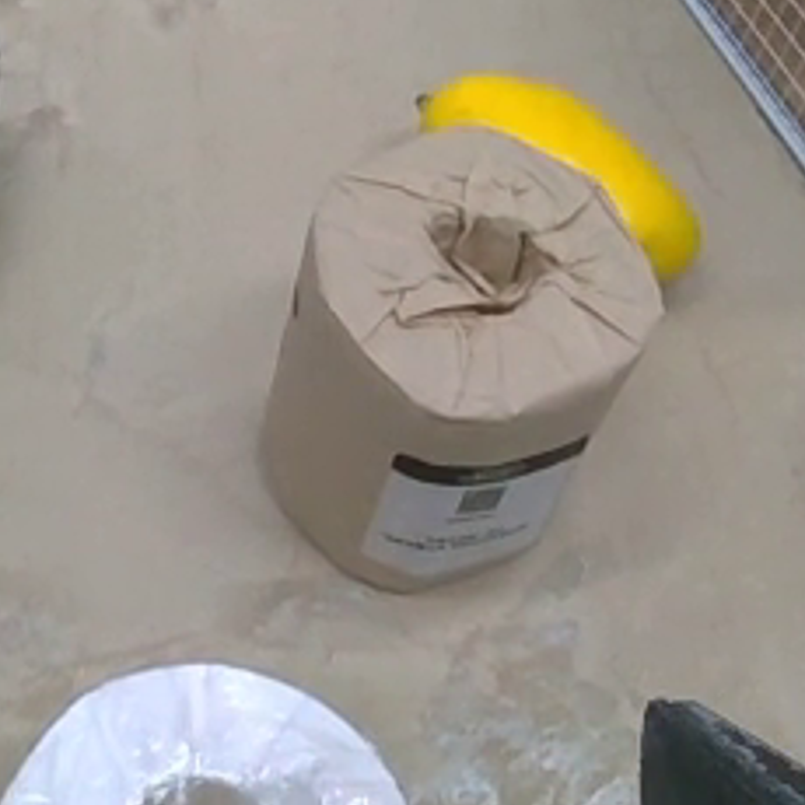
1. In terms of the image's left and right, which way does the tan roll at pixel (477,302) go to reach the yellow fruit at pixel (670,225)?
right
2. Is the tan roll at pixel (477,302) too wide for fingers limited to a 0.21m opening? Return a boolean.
false
